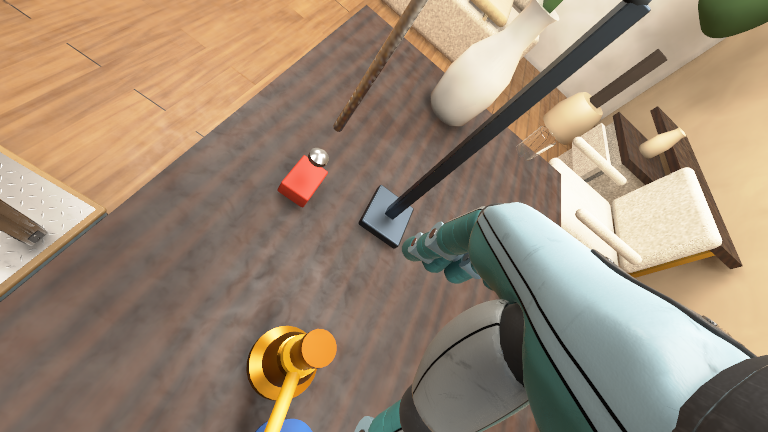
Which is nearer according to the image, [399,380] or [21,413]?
[21,413]

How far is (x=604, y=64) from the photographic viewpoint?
150.13 inches

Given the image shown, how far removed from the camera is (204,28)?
1717 mm

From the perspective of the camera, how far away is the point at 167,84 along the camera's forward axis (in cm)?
147.3

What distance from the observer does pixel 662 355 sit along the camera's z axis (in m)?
0.061

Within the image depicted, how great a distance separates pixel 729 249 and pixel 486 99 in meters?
2.167

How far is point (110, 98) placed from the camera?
4.334 ft

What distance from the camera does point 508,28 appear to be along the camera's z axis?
33.83 inches

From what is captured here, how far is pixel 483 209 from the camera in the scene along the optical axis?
5.65 inches

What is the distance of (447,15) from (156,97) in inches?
88.08

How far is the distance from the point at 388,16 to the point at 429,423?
124.24 inches

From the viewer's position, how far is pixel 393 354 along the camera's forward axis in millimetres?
623

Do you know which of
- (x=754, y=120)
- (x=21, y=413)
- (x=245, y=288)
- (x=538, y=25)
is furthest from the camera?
(x=754, y=120)

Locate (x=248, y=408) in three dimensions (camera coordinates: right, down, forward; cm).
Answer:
(-19.0, 27.1, 47.3)

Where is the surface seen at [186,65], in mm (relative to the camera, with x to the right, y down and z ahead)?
(-918, -700, 1565)

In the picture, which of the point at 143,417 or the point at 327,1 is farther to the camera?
the point at 327,1

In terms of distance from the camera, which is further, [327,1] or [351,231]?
[327,1]

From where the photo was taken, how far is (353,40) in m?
1.005

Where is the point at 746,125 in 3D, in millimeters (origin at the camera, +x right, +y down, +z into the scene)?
(2795, -698, 2597)

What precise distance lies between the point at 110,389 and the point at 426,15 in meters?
3.056

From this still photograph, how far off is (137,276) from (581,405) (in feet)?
1.853

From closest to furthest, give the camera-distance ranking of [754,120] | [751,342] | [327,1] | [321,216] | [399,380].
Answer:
[399,380] → [321,216] → [751,342] → [327,1] → [754,120]

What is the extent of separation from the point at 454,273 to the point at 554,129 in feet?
12.088
